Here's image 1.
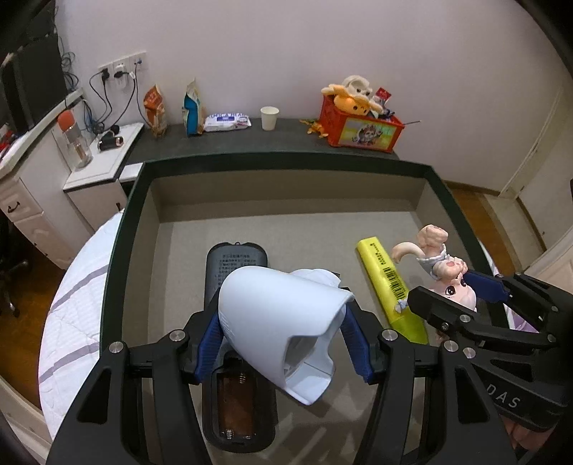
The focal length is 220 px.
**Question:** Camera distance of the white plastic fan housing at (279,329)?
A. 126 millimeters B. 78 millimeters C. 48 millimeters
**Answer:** B

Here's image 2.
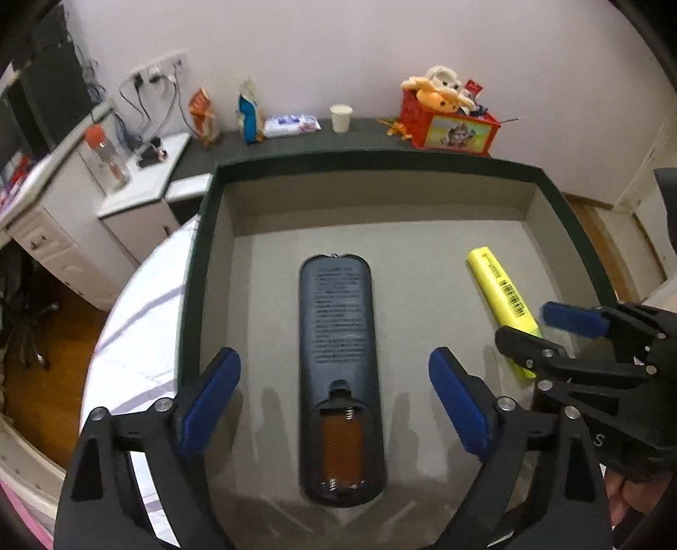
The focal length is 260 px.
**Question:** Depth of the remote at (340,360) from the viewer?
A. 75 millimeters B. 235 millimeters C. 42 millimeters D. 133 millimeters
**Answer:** D

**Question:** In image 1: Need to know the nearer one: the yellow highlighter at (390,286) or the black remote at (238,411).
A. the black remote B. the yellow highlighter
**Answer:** A

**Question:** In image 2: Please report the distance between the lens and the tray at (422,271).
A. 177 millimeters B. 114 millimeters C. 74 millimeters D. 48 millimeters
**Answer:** A

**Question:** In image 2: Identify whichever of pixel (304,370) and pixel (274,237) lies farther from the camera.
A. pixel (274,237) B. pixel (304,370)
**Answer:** A

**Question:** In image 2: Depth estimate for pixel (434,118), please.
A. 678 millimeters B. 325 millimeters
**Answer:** A

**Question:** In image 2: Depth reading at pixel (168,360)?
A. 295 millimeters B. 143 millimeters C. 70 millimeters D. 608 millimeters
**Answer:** B

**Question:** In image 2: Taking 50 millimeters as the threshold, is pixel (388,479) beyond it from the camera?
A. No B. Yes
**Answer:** B

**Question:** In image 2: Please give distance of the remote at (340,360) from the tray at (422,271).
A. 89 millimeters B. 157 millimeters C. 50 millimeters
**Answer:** A

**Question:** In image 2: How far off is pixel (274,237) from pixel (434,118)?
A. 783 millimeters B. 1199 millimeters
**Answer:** A

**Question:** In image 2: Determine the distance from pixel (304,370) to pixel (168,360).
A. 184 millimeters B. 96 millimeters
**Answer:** B

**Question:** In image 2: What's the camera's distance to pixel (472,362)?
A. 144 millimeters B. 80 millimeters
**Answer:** A

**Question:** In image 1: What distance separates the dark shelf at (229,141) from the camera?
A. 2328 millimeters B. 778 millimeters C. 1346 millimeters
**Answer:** B

